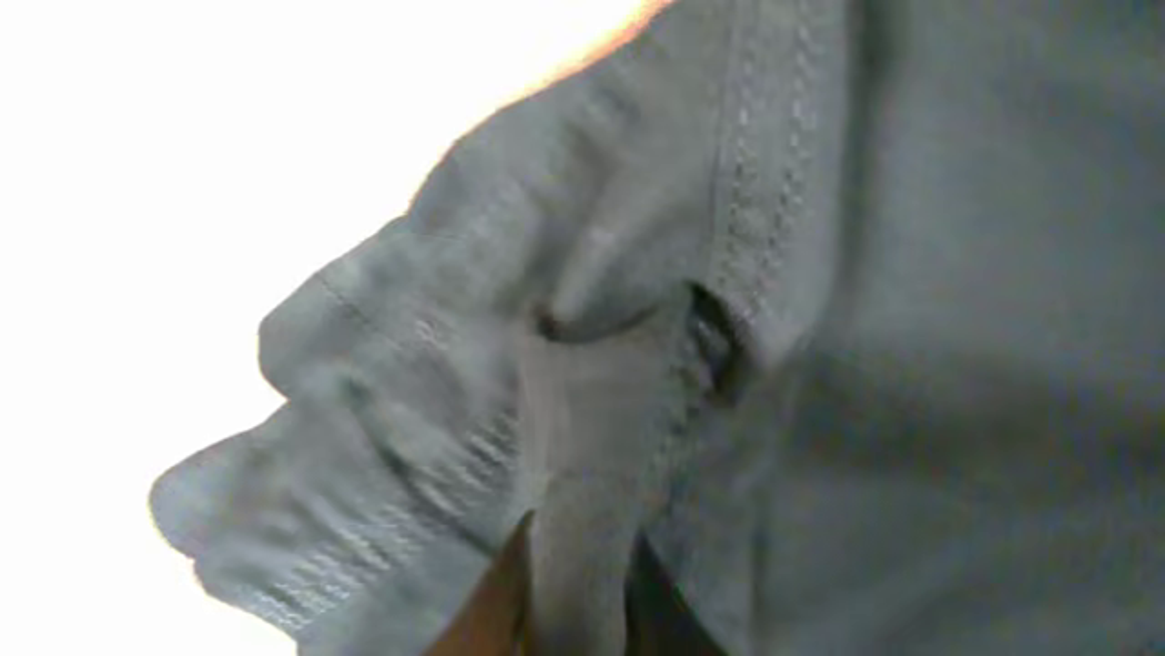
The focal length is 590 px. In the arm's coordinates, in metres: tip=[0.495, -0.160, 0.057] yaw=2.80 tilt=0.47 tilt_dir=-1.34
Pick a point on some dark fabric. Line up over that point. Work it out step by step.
Dark fabric: pixel (871, 166)
Going straight down, the gripper lands at: (642, 445)
Offset right in the image ≈ 0.052 m
Offset up in the image ≈ 0.069 m
Image right, in the arm's axes = (cos(yaw), sin(yaw)) = (cos(2.80), sin(2.80)) = (-0.942, 0.335)
Image up, in the arm's axes = (-sin(yaw), cos(yaw)) = (-0.335, -0.942)
Move = offset right * image right + offset up * image up = 0.052 * (-0.942, 0.335) + 0.069 * (-0.335, -0.942) = (-0.072, -0.048) m
Target = tip + move = (0.495, -0.160) + (-0.072, -0.048) = (0.423, -0.208) m
Distance to move = sqrt((-0.072)^2 + (-0.048)^2) = 0.087 m
Already lined up (within 0.02 m)? 0.087 >= 0.02, so no
